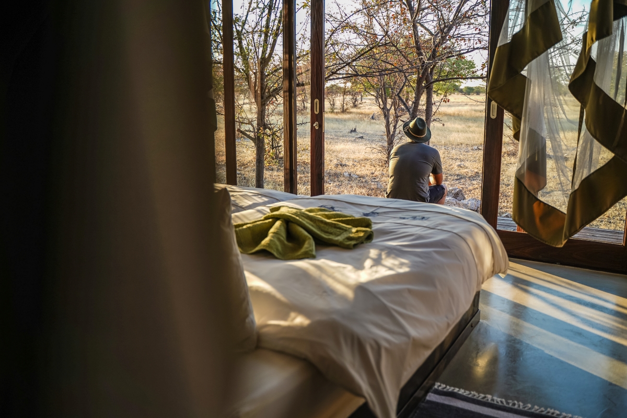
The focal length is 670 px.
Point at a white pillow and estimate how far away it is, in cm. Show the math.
Pixel: (235, 279)
Endpoints: (222, 188), (248, 350)
Apparent span = sqrt((248 - 222)^2 + (350 - 188)^2) = 164 px
Actual span: about 56.7 cm
Distance from the camera = focal length * actual span / apparent span = 670 * 56.7 / 164 = 231.6 cm
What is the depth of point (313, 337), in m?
2.771
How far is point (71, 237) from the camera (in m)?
1.855
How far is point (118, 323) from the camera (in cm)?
187.0
